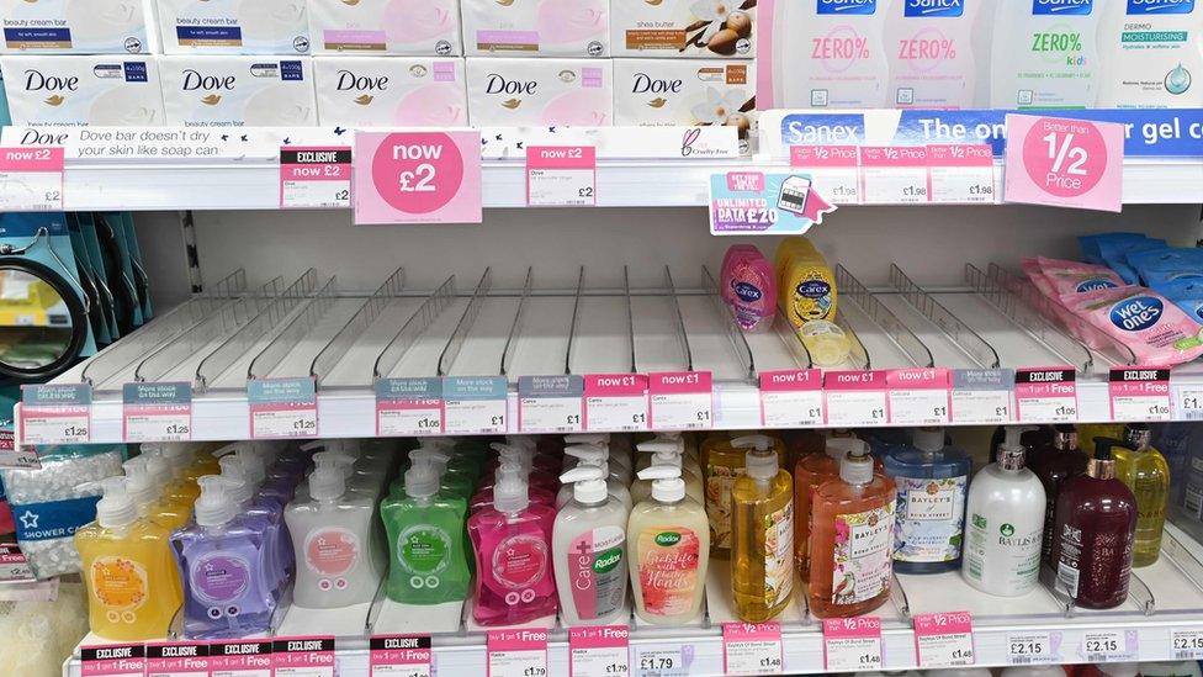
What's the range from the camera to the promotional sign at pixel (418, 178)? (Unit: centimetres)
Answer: 110.2 centimetres
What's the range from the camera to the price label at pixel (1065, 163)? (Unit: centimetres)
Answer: 114.0 centimetres
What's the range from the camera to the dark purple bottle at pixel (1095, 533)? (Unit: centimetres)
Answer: 127.6 centimetres
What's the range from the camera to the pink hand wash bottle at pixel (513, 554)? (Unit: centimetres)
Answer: 127.6 centimetres
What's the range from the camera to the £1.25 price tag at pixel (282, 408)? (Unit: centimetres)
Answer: 118.0 centimetres
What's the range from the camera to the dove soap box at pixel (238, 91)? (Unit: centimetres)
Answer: 117.1 centimetres
